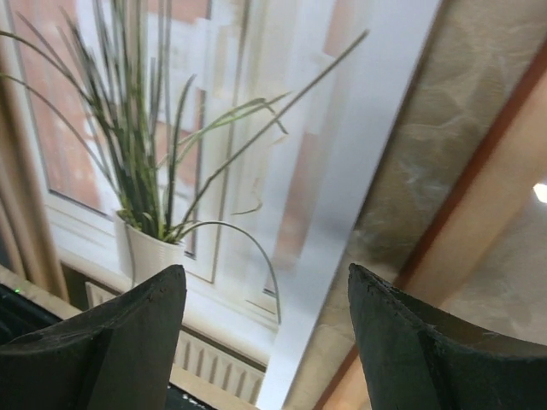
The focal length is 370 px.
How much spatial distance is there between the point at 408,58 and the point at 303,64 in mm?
33

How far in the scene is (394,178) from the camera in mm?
134

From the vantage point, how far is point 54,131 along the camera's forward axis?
189 millimetres

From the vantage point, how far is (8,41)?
17.1 cm

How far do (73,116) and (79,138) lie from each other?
11 millimetres

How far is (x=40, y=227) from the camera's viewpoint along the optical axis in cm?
24.5

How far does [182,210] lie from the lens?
18.5 cm

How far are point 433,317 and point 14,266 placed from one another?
1.064 feet

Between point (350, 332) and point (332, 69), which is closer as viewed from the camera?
point (332, 69)

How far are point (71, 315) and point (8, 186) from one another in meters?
0.121

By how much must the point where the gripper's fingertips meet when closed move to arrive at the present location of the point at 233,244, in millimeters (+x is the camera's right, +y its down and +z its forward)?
(-16, -8, 36)

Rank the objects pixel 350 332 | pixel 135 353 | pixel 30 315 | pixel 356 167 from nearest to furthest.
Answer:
pixel 135 353, pixel 356 167, pixel 350 332, pixel 30 315

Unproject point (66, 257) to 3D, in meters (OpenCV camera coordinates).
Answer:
(-0.142, 0.036, 0.251)

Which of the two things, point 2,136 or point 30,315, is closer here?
point 2,136

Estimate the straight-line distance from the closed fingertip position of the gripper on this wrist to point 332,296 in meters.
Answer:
0.044

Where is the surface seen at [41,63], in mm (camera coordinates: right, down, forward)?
(-107, -65, 169)

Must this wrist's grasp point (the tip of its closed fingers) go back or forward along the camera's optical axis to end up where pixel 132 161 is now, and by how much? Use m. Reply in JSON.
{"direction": "forward", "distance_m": 0.030}

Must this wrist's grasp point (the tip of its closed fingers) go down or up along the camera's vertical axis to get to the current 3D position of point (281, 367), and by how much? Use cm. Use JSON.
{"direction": "down", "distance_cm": 7.0}

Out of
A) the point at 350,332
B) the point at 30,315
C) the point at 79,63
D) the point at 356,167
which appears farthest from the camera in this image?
the point at 30,315

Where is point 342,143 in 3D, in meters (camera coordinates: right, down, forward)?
(0.025, -0.022, 0.135)

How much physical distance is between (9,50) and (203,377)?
233mm

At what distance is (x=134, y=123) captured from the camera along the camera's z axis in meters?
0.165

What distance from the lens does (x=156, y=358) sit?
0.108 metres

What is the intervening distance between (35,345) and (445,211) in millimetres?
126

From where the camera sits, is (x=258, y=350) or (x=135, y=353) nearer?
(x=135, y=353)

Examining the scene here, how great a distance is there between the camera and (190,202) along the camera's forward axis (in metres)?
0.180

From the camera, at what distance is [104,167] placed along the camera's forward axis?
18.8 centimetres
